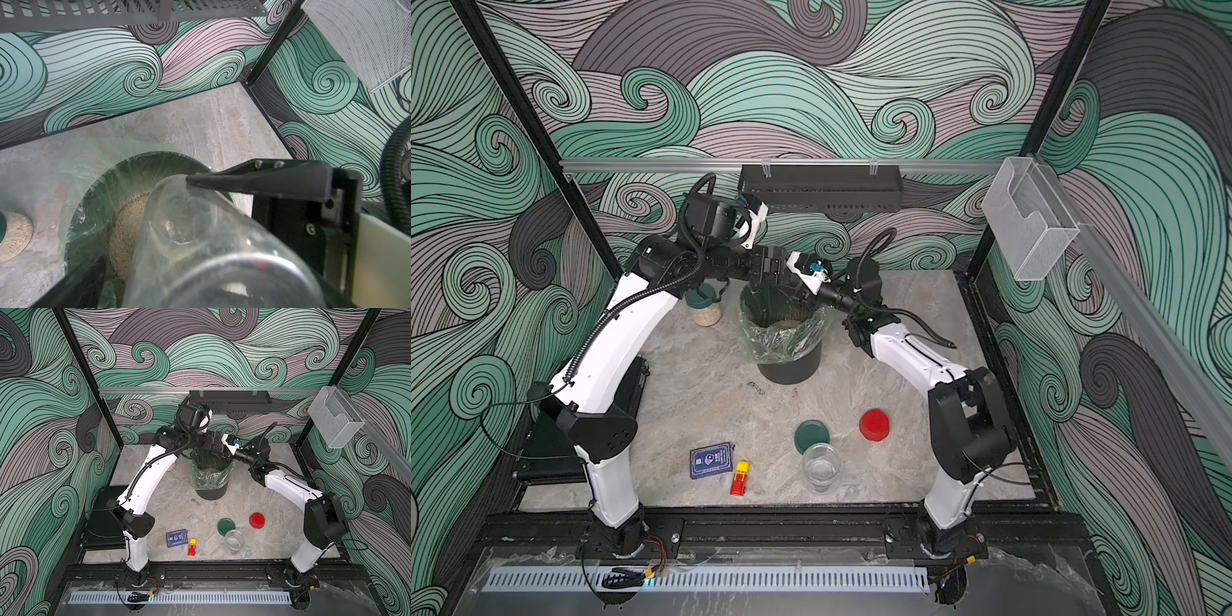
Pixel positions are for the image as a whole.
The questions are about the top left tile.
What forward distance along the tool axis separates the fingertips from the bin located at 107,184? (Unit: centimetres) approximately 11.5 cm
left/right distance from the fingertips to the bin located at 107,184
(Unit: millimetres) 103 mm left
